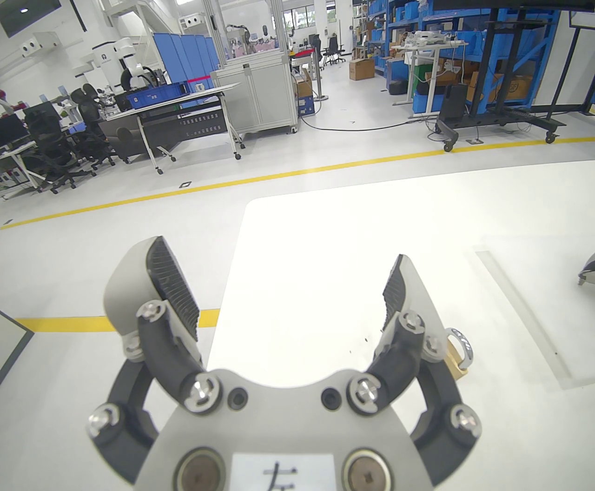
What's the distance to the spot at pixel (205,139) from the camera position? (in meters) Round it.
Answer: 3.4 meters.
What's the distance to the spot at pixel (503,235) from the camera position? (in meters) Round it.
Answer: 0.3 meters.
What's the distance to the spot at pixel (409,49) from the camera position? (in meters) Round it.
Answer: 2.3 meters.
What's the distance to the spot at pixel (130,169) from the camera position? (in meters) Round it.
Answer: 3.1 meters.
